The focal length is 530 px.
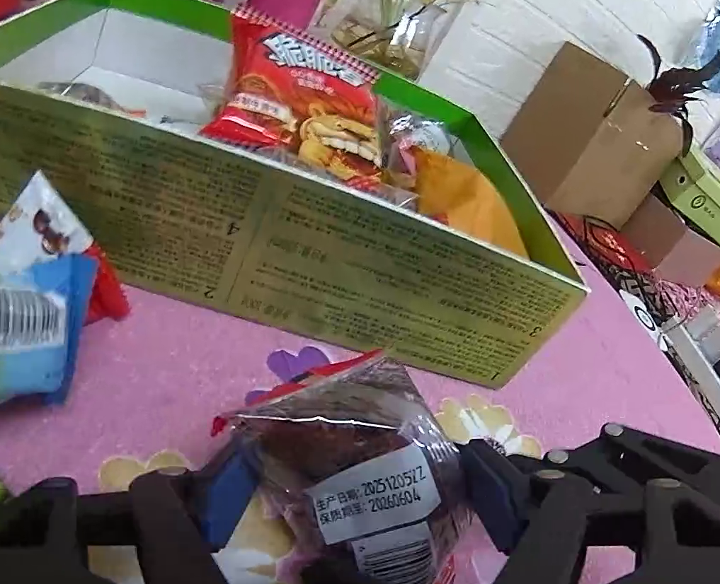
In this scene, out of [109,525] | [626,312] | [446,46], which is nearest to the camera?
[109,525]

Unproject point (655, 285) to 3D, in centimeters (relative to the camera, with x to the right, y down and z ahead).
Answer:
(52.0, -1.9, 82.9)

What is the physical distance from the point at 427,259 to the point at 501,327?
0.053 metres

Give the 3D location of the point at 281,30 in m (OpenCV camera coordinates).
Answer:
(-0.040, -0.135, 0.246)

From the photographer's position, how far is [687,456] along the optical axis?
0.495 ft

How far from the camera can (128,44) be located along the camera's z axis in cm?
31.4

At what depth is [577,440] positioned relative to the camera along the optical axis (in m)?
0.254

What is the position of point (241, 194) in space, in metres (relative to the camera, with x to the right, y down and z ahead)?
(-0.040, -0.033, 0.172)

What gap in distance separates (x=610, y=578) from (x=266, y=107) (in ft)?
0.842

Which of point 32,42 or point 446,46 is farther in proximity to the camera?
point 446,46

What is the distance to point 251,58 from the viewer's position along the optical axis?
0.223 meters

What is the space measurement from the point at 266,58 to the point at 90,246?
0.410 feet

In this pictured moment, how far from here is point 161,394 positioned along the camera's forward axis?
167 mm

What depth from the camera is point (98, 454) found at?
14.0 centimetres

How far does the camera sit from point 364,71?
0.915 feet

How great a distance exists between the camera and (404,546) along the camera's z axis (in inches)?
4.94

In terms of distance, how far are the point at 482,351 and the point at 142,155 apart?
16.2 centimetres

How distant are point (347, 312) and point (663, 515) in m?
0.151

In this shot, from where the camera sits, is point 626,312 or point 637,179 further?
point 637,179

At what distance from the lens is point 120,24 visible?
303 millimetres

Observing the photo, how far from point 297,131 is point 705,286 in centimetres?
119.6

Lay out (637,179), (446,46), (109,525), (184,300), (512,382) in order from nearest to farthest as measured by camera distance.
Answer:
(109,525)
(184,300)
(512,382)
(446,46)
(637,179)

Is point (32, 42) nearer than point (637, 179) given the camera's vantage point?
Yes
